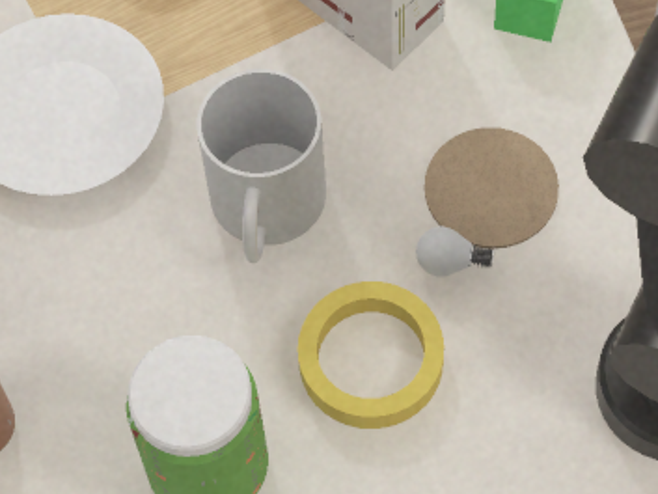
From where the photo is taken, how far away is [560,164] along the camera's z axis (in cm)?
144.6

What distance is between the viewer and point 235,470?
126.5 centimetres

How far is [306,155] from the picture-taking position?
133.4 cm

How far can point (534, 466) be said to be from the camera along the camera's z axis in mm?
1344

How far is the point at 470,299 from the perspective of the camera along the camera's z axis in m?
1.401
